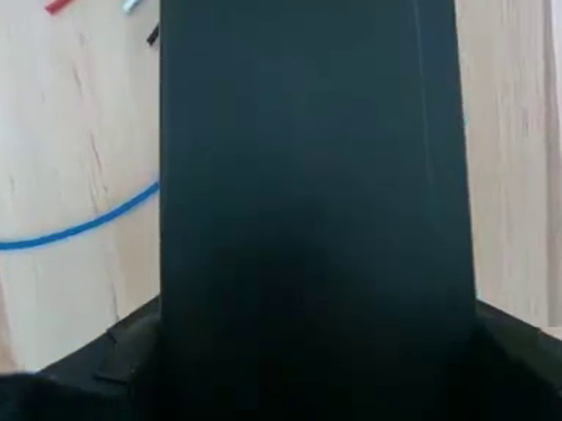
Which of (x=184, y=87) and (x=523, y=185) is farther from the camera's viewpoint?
(x=523, y=185)

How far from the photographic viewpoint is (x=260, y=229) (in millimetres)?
72

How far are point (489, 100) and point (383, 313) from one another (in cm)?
14.2

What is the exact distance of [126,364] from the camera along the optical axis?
62 millimetres

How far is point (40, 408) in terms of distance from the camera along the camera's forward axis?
0.120 feet

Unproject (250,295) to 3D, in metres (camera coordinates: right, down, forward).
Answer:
(-0.005, 0.013, 0.072)

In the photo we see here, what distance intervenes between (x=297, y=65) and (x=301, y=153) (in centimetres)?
1.4

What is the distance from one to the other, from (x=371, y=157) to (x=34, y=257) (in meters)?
0.144

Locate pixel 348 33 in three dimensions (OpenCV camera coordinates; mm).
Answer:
(10, -27, 73)

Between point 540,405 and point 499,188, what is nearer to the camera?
point 540,405

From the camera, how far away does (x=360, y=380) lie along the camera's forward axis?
0.238 ft

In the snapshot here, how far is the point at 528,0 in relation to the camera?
18.3 cm

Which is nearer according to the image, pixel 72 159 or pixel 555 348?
pixel 555 348

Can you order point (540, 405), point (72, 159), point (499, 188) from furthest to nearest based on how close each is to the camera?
point (499, 188), point (72, 159), point (540, 405)

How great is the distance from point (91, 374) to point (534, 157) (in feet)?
0.607

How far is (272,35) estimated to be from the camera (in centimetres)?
7.3

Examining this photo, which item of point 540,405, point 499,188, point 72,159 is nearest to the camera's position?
point 540,405

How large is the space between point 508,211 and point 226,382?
157 mm

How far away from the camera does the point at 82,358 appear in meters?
0.064

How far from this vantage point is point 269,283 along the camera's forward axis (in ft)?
0.236

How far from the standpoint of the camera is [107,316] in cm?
17.6

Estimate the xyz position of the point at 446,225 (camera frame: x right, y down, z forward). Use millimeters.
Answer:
(25, 2, 74)

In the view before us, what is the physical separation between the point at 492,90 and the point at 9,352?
0.208 metres
